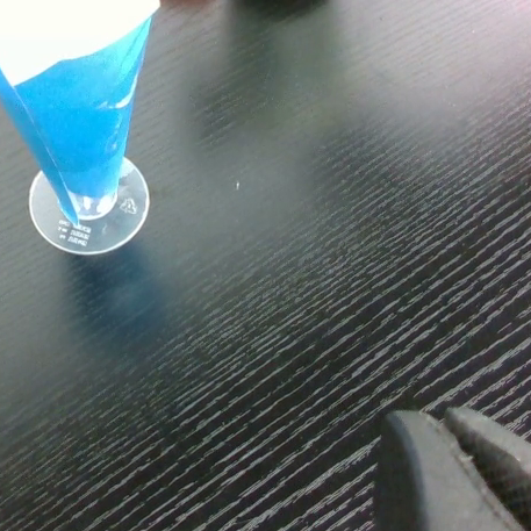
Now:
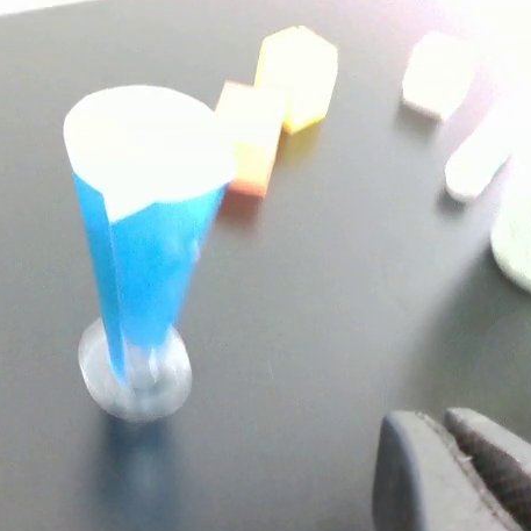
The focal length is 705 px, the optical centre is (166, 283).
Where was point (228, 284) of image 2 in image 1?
[182, 85]
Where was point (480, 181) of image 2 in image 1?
out of view
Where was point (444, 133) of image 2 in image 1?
out of view
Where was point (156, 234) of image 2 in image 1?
[72, 90]
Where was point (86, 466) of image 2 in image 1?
[54, 320]
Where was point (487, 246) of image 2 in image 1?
out of view
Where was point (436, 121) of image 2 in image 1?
out of view
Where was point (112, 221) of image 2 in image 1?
[15, 86]
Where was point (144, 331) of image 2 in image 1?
[88, 180]
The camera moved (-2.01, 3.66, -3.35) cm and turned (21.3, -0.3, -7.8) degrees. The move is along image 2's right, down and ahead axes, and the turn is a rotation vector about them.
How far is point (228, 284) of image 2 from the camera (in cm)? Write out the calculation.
Match in image 1: (182, 85)
Lens distortion: small
Corrected for the turn = (182, 85) rotated by (-21.3, 0.3, 7.8) degrees = (193, 356)
Shift in y = 356 − 284 = 72 px
Pixels from centre = 356 − 283 = 73 px
Depth = (focal length × move down − pixels from centre × move ahead) / shift = (705 × 3.66 − 73 × (-3.35)) / 72 = (2580.3 − (-244.55)) / 72 = 2824.85 / 72 = 39.2 cm
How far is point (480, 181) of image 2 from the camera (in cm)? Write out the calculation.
Match in image 1: out of view, so can't triangulate
Depth ≈ 45.3 cm
